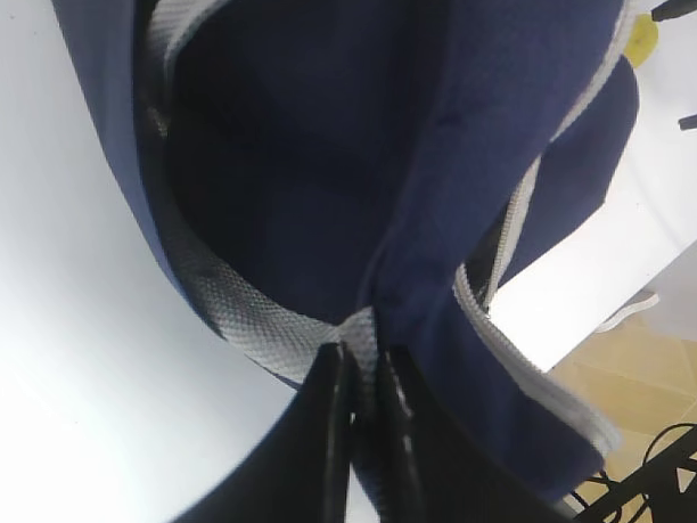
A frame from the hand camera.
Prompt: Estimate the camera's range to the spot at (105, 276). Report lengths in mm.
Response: 252mm.

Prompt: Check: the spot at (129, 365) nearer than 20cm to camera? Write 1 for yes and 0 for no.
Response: 0

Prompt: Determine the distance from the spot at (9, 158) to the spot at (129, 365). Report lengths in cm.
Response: 10.1cm.

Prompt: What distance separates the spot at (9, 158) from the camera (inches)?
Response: 9.2in.

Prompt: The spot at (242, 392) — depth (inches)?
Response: 11.2in.

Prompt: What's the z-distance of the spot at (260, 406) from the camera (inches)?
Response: 11.4in.

